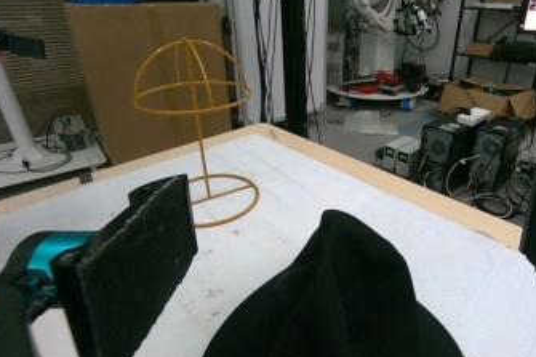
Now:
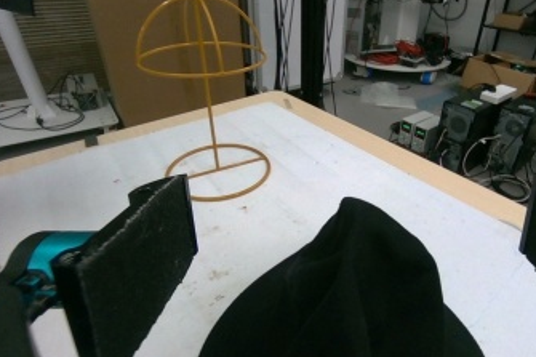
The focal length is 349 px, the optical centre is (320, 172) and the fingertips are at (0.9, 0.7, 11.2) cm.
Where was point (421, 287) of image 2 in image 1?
[395, 284]
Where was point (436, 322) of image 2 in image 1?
[410, 315]
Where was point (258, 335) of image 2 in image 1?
[253, 343]
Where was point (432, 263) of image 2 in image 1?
[403, 262]
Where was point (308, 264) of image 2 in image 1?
[294, 270]
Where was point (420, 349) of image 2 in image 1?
[396, 339]
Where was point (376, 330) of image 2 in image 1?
[357, 323]
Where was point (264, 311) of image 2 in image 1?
[258, 321]
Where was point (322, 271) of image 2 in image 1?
[305, 272]
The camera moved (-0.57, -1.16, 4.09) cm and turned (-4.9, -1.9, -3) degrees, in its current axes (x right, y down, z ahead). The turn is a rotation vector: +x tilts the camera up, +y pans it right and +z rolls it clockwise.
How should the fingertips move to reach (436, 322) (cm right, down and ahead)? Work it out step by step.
In image 1: (410, 315)
Lens distortion: small
Without the rotation = (410, 315) rotated by (4.9, 1.9, 3) degrees = (413, 287)
Parallax in y = 287 − 322 = -35 px
Pixels from centre = 287 − 172 = 115 px
Depth = (focal length × move down − pixels from centre × move ahead) ÷ parallax = (349 × (-1.16) − 115 × 4.09) ÷ (-35) = (-404.84 − 470.35) ÷ (-35) = -875.19 ÷ (-35) = 25.0 cm
Right of the camera ≈ 8.4 cm
Down from the camera ≈ 10.9 cm
From the fingertips = (right, down, depth) − fingertips = (8.4, 10.9, 25.0) − (0.9, 0.7, 11.2) = (7.5, 10.2, 13.8) cm
Between the fingers? no
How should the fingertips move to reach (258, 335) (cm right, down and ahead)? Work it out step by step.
In image 1: (253, 343)
Lens distortion: small
Without the rotation = (253, 343) rotated by (4.9, 1.9, 3) degrees = (259, 303)
Parallax in y = 303 − 335 = -32 px
Pixels from centre = 303 − 172 = 131 px
Depth = (focal length × move down − pixels from centre × move ahead) ÷ parallax = (349 × (-1.16) − 131 × 4.09) ÷ (-32) = (-404.84 − 535.79) ÷ (-32) = -940.63 ÷ (-32) = 29.4 cm
Right of the camera = (x − centre x) × depth ÷ focal length = (258 − 320) × 29.4 ÷ 349 = -5.2 cm
Down from the camera = (y − centre y) × depth ÷ focal length = (335 − 172) × 29.4 ÷ 349 = 13.7 cm
From the fingertips = (right, down, depth) − fingertips = (-5.2, 13.7, 29.4) − (0.9, 0.7, 11.2) = (-6.1, 13.0, 18.2) cm
Between the fingers? no
